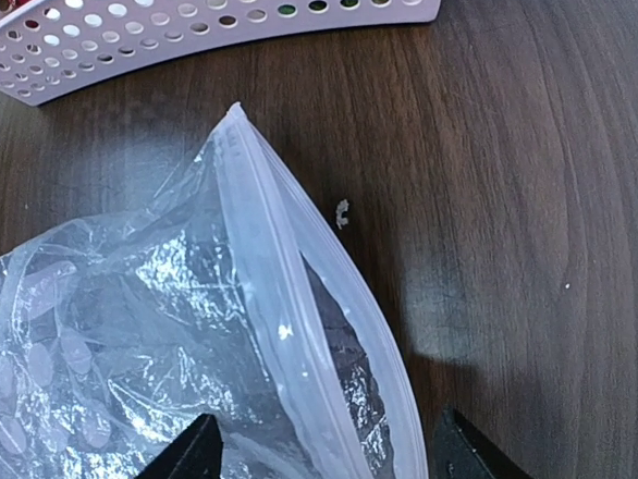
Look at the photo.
Prompt: Find the real distance, not the image one, between the surface at (207,437) and the surface at (330,295). Answer in centimeters.
Response: Straight line: 8 centimeters.

Prompt: Distance from camera to the surface at (0,205): does it exceed 12 centimeters? (yes/no)
Response: Yes

Prompt: Please tell me whether the surface at (207,437) or the surface at (133,409) is farther from the camera.
Response: The surface at (133,409) sits farther back.

Prompt: How far does the camera sit from the surface at (40,434)? Answer in centimeters.
Response: 16 centimeters from the camera.

Prompt: Report the depth value at the surface at (330,295). Answer in centimeters.
Response: I'd say 15 centimeters.

